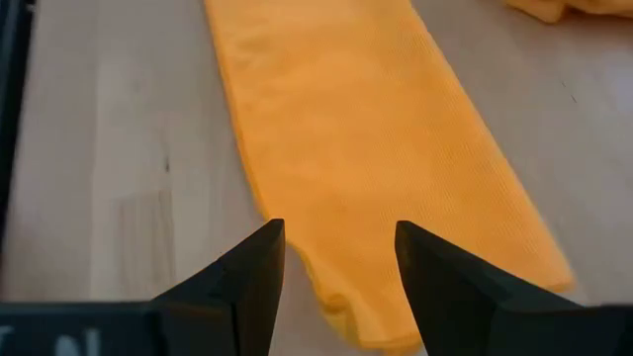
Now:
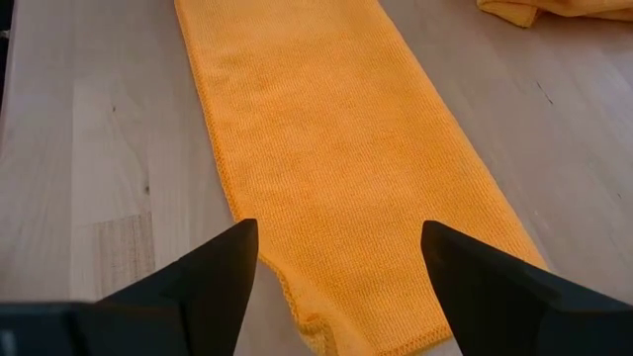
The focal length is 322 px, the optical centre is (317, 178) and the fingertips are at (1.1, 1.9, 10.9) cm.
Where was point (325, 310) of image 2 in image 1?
[345, 291]
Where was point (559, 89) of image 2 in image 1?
[582, 87]
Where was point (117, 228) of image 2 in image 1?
[137, 205]
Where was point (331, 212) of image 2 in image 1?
[350, 198]
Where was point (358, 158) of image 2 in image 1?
[378, 147]
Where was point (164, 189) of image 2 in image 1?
[185, 167]
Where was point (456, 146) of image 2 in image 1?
[476, 139]
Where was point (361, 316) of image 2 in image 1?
[377, 299]
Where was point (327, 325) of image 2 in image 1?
[348, 305]
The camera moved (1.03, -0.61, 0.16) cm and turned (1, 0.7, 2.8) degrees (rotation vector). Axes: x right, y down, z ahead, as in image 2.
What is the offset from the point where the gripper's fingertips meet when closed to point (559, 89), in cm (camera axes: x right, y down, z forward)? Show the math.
Match in image 1: (582, 87)
Lens distortion: small
Without the rotation = (582, 87) rotated by (-1, -0.7, -2.8) degrees = (570, 81)
Disparity in x = 570 − 559 = 11 px
Pixels from centre = 570 − 317 = 253 px
Depth = (focal length × move right − pixels from centre × move ahead) ÷ disparity = (322 × 1.03 − 253 × 0.16) ÷ 11 = (331.66 − 40.48) ÷ 11 = 291.18 ÷ 11 = 26.5 cm
Right of the camera ≈ 20.2 cm
Down from the camera ≈ -7.5 cm
From the fingertips = (right, down, depth) − fingertips = (20.2, -7.5, 26.5) − (1.1, 1.9, 10.9) = (19.1, -9.4, 15.6) cm
Between the fingers? no
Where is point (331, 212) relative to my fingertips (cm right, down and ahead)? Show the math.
Match in image 1: (350, 198)
Lens distortion: small
Without the rotation = (350, 198) rotated by (-1, -0.7, -2.8) degrees = (347, 202)
Disparity in x = 347 − 331 = 16 px
Pixels from centre = 347 − 317 = 30 px
Depth = (focal length × move right − pixels from centre × move ahead) ÷ disparity = (322 × 1.03 − 30 × 0.16) ÷ 16 = (331.66 − 4.8) ÷ 16 = 326.86 ÷ 16 = 20.4 cm
Right of the camera = (x − centre x) × depth ÷ focal length = (331 − 317) × 20.4 ÷ 322 = 0.9 cm
Down from the camera = (y − centre y) × depth ÷ focal length = (212 − 178) × 20.4 ÷ 322 = 2.2 cm
From the fingertips = (right, down, depth) − fingertips = (0.9, 2.2, 20.4) − (1.1, 1.9, 10.9) = (-0.2, 0.3, 9.5) cm
Between the fingers? no
